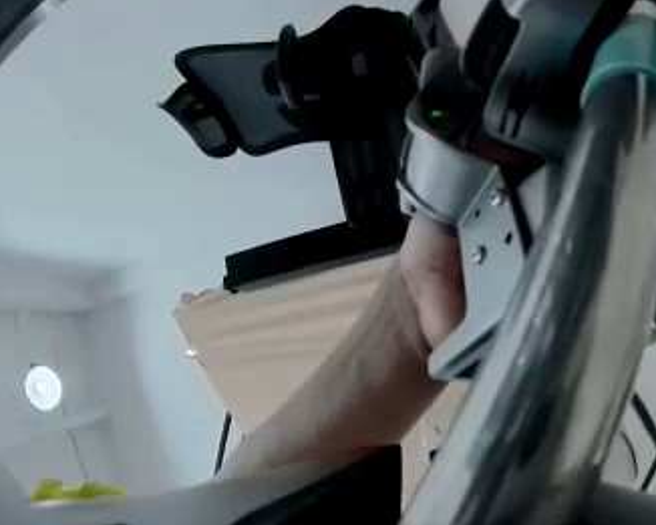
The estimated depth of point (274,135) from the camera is 107.4cm.
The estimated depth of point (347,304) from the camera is 128.8cm.
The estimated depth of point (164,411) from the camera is 357.9cm.
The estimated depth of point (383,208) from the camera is 102.2cm.
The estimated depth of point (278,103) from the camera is 92.2cm.
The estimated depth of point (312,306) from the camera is 132.3cm.
